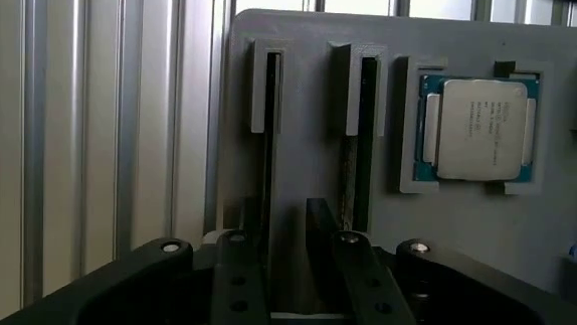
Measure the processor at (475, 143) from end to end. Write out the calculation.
True size ≈ 4.3 cm
Endpoints: (474, 180), (478, 78)
Size in the image = √((478 − 474)² + (180 − 78)²) = 102 px
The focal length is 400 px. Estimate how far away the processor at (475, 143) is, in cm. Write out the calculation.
Depth = focal length × true size / size in the image = 400 × 4.3 / 102 = 16.9 cm
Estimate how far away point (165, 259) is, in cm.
9.8
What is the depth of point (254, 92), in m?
0.155
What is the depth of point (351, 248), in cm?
10.7
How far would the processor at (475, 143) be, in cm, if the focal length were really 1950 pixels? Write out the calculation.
Depth = focal length × true size / size in the image = 1950 × 4.3 / 102 = 82.2 cm
